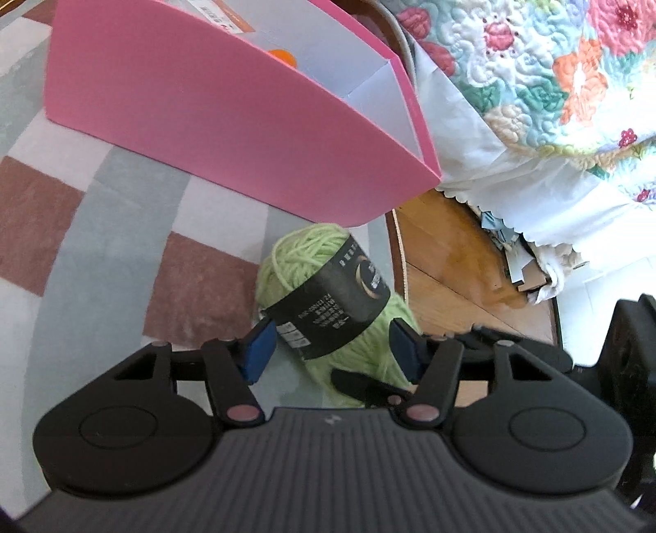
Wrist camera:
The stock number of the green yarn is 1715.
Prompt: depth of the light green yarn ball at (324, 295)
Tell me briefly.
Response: Around 0.146 metres.

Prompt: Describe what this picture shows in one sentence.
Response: A black gripper with blue-tipped fingers is positioned around a skein of light green yarn on a checked cloth, with a pink box in front of it and a flowery quilt off to the right.

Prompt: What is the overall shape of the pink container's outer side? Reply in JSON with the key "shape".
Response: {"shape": "rectangular"}

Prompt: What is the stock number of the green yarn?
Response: The stock number of the green yarn is 1715.

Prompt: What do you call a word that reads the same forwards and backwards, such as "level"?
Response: A word that reads the same in both directions is called a palindrome.

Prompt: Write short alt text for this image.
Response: A robotic gripper reaches for a skein of green yarn beside a pink box.

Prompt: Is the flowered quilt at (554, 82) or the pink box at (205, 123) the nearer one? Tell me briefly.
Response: Closer: the pink box

